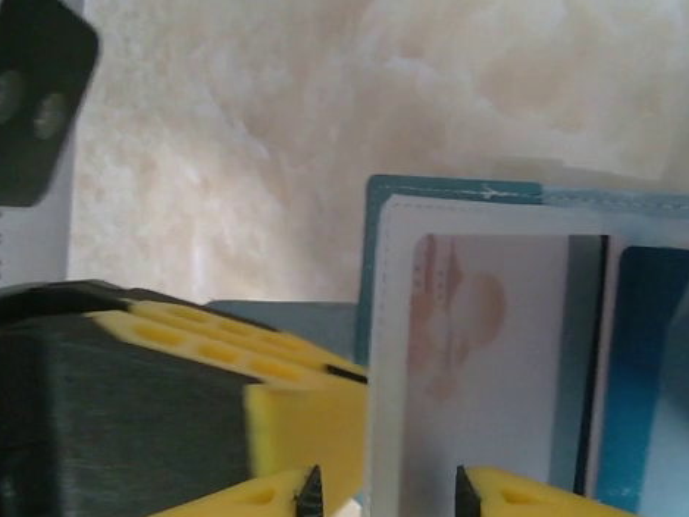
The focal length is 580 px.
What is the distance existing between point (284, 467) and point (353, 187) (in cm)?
11.1

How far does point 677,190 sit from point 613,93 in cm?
2.6

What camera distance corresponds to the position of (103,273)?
41.9cm

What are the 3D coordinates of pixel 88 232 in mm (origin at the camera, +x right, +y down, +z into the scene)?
(-191, -19, 447)

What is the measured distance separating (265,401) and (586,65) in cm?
10.1

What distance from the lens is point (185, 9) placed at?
0.303m

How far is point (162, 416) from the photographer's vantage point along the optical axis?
0.100 metres

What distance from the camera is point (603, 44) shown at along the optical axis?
12.5 centimetres

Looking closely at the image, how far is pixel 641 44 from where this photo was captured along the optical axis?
118 mm

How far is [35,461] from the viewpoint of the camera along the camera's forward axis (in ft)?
0.333

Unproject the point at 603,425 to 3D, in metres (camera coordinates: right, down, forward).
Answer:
(0.055, 0.036, 0.119)

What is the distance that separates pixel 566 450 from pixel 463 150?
8.1 cm

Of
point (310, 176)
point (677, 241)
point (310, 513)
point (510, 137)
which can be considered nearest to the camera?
point (310, 513)

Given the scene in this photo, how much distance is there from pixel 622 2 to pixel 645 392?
0.272 feet

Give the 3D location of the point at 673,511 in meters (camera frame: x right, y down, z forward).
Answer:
(0.064, 0.049, 0.106)

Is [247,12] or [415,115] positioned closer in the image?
[415,115]

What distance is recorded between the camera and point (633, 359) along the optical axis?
4.47 inches

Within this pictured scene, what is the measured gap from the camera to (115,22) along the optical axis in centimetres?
39.3

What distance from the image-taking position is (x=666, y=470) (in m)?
0.107

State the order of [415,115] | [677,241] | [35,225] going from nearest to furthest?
[677,241] → [415,115] → [35,225]

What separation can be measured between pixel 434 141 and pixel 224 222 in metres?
0.133

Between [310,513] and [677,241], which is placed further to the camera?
[677,241]

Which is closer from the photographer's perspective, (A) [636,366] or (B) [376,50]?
(A) [636,366]
